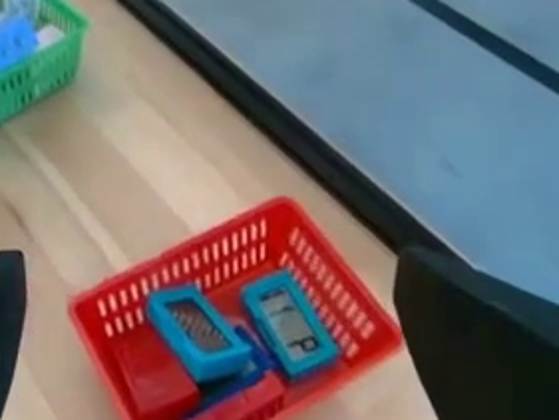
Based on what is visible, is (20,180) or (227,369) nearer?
(227,369)

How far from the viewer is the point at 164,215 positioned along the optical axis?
1.498 feet

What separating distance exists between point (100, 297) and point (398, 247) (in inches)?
8.11

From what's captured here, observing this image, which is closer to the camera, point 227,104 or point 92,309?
point 92,309

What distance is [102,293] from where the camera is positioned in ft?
1.178

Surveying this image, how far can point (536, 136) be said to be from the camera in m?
1.704

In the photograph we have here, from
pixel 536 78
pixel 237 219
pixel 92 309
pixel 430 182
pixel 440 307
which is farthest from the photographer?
pixel 536 78

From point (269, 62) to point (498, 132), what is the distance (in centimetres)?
59.3

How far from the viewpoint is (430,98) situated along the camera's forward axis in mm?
1738

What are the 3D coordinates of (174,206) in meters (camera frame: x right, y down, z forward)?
(-0.077, -0.003, 0.462)

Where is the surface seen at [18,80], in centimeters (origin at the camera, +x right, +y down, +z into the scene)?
(-19.7, -9.8, 45.9)

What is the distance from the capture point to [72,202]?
1.485 feet

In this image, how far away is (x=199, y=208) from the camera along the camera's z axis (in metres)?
0.464

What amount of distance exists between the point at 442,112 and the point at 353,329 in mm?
1406

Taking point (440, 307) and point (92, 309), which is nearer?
point (440, 307)

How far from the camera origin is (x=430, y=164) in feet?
5.287

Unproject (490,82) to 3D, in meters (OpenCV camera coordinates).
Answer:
(0.540, -0.337, 1.798)

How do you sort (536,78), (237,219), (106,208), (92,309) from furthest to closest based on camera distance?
(536,78) > (106,208) > (237,219) > (92,309)

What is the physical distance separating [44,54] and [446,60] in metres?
1.525

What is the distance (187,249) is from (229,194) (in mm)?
102

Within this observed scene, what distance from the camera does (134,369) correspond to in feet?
1.202

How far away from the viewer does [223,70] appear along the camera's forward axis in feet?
1.725

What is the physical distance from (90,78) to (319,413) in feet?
1.039
